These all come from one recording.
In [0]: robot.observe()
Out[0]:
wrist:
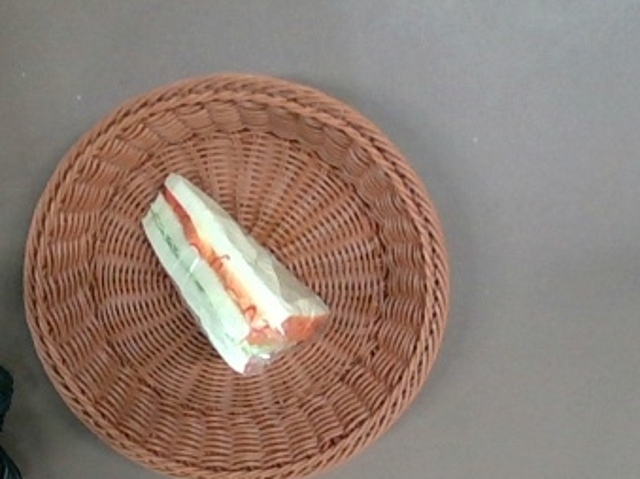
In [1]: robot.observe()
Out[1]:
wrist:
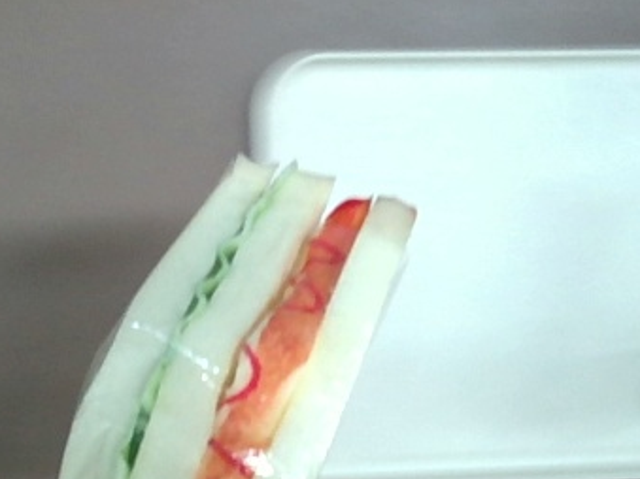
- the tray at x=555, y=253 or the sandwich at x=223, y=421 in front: sandwich
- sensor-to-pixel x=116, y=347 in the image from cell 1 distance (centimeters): 14
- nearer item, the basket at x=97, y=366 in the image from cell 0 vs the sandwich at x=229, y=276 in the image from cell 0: sandwich
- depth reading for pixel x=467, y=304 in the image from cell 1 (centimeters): 45
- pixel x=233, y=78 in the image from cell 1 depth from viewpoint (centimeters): 42
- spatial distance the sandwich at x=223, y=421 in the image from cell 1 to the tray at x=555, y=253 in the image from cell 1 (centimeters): 36
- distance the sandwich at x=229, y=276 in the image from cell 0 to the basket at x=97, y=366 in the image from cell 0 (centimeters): 15
